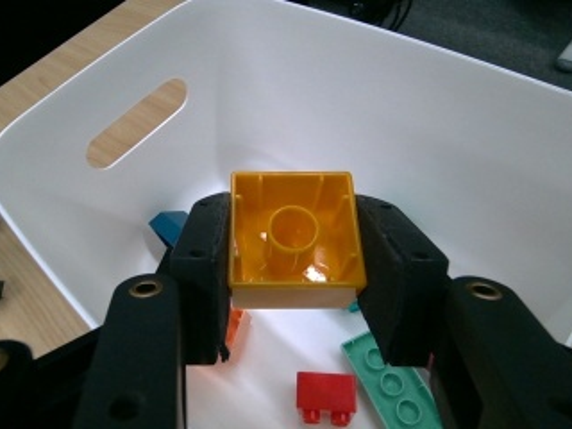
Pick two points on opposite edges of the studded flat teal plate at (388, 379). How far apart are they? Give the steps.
True size: about 3.0 cm
Opposite edges: (370, 398), (417, 372)
Size in the image = sqrt((417 - 370)^2 + (398 - 372)^2) = 54 px
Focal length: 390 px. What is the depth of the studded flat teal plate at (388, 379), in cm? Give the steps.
Distance = focal length * true size / size in the image = 390 * 3.0 / 54 = 21.7 cm
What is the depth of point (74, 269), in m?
0.18
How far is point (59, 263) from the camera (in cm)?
16.7
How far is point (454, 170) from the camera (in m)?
0.21
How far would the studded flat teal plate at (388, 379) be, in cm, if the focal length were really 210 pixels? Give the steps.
Distance = focal length * true size / size in the image = 210 * 3.0 / 54 = 11.7 cm
